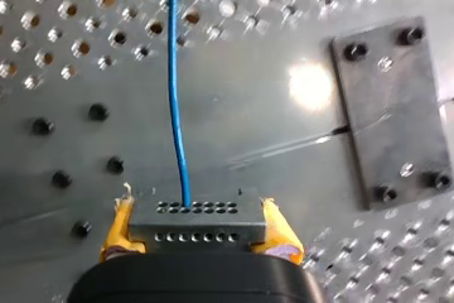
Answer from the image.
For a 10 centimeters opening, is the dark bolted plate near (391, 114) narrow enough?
yes

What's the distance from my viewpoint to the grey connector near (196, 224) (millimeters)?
Approximately 108 millimeters.

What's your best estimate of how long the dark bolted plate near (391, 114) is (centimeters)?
Around 9.8 centimeters long.

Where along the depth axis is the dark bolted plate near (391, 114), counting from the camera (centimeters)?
20.7 centimeters.

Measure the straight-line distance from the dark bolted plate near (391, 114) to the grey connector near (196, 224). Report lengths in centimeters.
My estimate is 15.2 centimeters.

